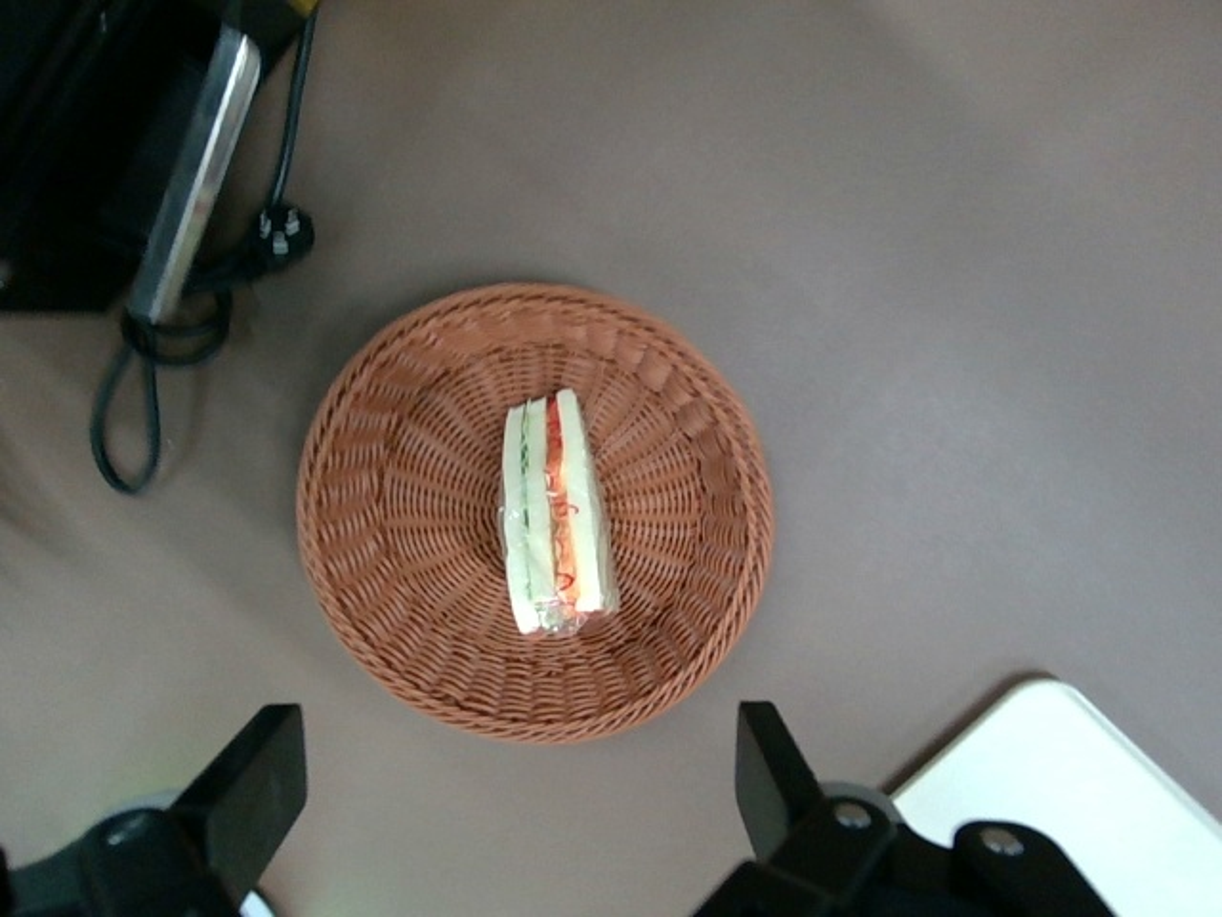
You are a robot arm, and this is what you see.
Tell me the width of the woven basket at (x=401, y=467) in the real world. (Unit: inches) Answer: 11.4 inches
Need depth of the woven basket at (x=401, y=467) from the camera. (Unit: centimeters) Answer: 49.0 centimeters
